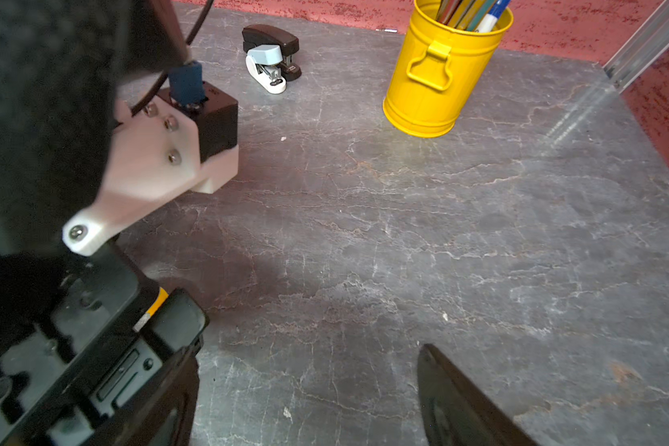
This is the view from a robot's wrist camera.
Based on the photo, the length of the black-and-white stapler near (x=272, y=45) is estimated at 89 mm.
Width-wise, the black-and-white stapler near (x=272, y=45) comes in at 63 mm.
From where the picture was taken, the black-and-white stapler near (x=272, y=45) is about 345 mm away.
